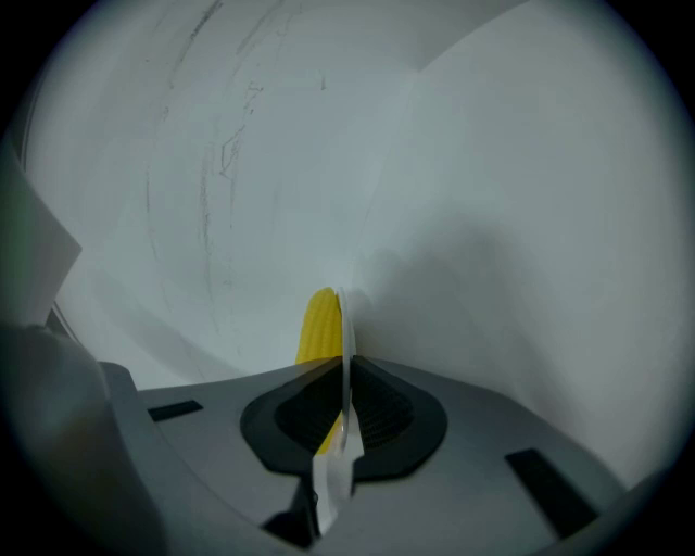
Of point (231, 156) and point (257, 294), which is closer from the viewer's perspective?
point (231, 156)

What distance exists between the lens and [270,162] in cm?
15.4

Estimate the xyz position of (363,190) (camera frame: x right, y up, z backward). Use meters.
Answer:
(0.018, 0.105, -0.186)

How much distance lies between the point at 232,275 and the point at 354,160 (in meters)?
0.23

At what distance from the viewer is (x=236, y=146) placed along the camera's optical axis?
0.14 m

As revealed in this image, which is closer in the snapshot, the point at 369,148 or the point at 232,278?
the point at 369,148

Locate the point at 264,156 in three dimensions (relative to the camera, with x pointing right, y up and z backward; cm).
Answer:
(-9.5, 13.6, -14.9)

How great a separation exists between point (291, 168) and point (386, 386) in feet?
0.71

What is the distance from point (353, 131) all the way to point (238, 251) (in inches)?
8.17

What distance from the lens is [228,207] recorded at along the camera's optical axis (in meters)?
0.17

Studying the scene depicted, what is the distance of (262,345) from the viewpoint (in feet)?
0.96

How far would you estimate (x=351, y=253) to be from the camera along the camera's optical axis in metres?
0.22

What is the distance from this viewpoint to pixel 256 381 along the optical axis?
6.4cm

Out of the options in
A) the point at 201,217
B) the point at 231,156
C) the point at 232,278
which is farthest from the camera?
the point at 232,278

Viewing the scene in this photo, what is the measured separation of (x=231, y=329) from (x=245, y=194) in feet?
0.79

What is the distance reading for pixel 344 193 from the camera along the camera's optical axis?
7.27 inches

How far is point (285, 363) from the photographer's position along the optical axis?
330mm

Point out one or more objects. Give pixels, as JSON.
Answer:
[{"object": "small round white plate", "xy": [345, 318]}]
